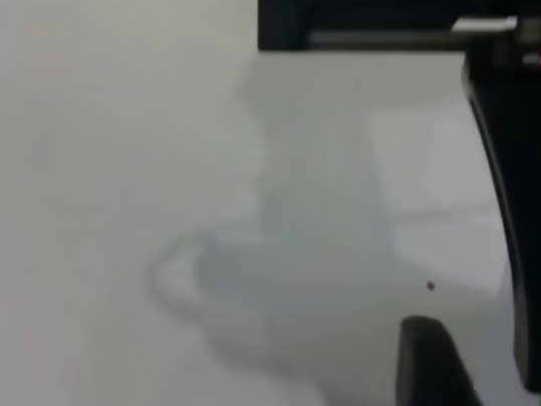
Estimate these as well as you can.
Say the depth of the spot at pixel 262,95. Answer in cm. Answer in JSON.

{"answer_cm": 35.2}

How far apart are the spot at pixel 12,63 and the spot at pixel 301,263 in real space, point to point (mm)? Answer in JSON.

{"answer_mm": 194}

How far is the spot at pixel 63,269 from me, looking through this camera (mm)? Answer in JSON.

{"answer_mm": 301}

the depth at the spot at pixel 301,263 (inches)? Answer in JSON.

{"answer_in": 12.3}

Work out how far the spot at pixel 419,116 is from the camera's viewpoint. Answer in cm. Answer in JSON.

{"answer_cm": 35.4}

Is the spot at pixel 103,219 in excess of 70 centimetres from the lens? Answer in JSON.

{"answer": false}

